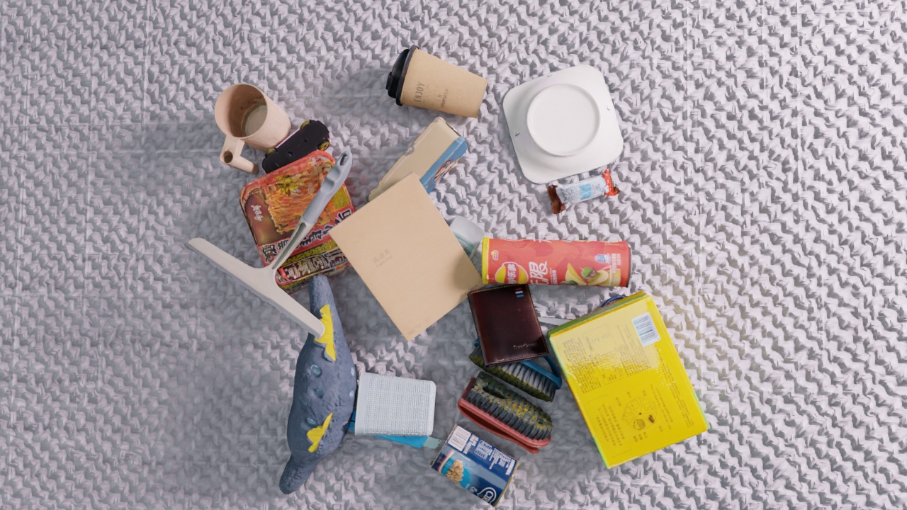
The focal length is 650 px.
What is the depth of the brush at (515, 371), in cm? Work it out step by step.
Opposite edges: (474, 343), (561, 386)
Physical size across the line of sight ≈ 14.5 cm
Apparent size = √((561 − 474)² + (386 − 343)²) = 97 px
Distance = focal length × physical size / apparent size = 650 × 14.5 / 97 = 97.2 cm
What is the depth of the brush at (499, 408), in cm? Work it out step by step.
Opposite edges: (465, 387), (550, 441)
Physical size across the line of sight ≈ 14.9 cm
Apparent size = √((550 − 465)² + (441 − 387)²) = 101 px
Distance = focal length × physical size / apparent size = 650 × 14.9 / 101 = 95.9 cm
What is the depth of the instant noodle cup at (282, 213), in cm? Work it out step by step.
Opposite edges: (282, 168), (331, 275)
Physical size across the line of sight ≈ 18.2 cm
Apparent size = √((331 − 282)² + (275 − 168)²) = 118 px
Distance = focal length × physical size / apparent size = 650 × 18.2 / 118 = 100.3 cm
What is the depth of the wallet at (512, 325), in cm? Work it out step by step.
Opposite edges: (498, 285), (517, 361)
Physical size across the line of sight ≈ 11.6 cm
Apparent size = √((517 − 498)² + (361 − 285)²) = 78 px
Distance = focal length × physical size / apparent size = 650 × 11.6 / 78 = 96.7 cm
